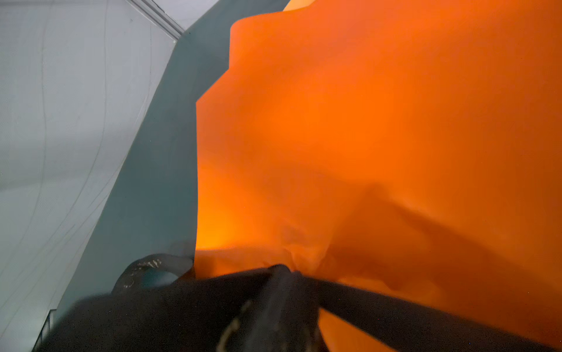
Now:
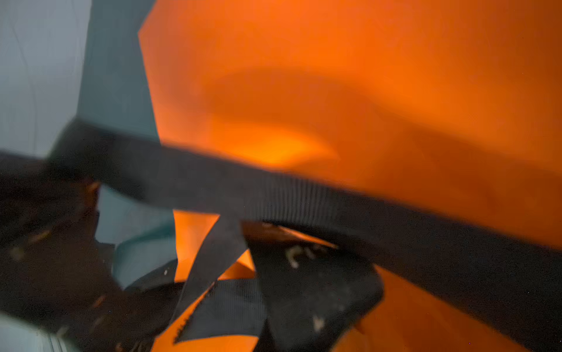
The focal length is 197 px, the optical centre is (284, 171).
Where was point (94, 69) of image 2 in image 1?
[154, 115]
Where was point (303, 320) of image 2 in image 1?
on the gripper
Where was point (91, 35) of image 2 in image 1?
[158, 91]
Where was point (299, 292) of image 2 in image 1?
on the gripper
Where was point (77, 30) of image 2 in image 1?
[148, 87]
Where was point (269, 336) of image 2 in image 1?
on the gripper
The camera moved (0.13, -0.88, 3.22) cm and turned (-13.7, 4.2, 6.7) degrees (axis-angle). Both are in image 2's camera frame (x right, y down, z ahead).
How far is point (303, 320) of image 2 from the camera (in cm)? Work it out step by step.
Same point in image 1: it moves with the camera, so can't triangulate
Depth ≈ 5.6 cm
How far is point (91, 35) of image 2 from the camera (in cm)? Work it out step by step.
Same point in image 1: (158, 91)
Lens distortion: small, but non-square pixels can throw off triangulation
Depth ≈ 41.3 cm
